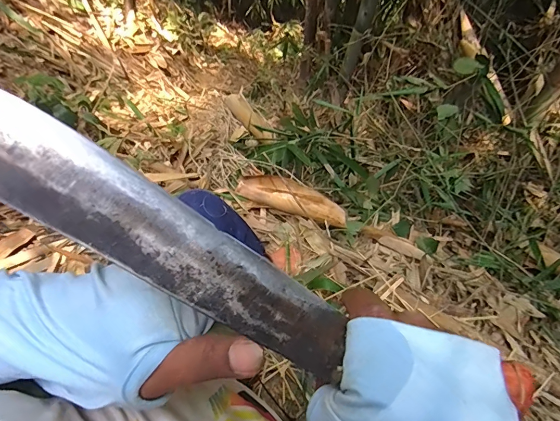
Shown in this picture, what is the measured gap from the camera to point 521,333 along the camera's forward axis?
1.345 metres

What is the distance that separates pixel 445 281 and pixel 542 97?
102.6 centimetres

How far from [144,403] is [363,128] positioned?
1.962m

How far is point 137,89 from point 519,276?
234.2cm

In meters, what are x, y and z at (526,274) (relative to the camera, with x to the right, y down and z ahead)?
(0.974, 0.253, 1.488)

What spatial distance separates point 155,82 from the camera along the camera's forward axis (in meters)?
2.580

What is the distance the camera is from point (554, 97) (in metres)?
1.609

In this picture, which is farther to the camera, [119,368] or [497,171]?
[497,171]

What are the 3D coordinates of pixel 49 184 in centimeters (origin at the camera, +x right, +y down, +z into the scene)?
(-9.1, -1.0, 14.9)

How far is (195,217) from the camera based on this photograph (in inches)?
6.65

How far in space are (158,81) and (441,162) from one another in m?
1.952

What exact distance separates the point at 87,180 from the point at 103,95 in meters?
2.183

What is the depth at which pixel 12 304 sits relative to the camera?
0.696 feet

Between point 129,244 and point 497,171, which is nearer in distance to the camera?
point 129,244

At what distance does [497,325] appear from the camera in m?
1.345

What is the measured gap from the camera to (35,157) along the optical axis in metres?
0.147

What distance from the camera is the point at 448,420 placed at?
0.163 m

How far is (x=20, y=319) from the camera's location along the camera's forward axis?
0.673 ft

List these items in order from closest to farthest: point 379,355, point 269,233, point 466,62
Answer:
point 379,355 < point 269,233 < point 466,62

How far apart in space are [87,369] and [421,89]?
1631 millimetres

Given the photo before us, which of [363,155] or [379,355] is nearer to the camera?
[379,355]

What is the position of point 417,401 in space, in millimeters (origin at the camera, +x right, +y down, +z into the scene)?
(60, 83, 164)

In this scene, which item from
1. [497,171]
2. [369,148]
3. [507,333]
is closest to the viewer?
[507,333]
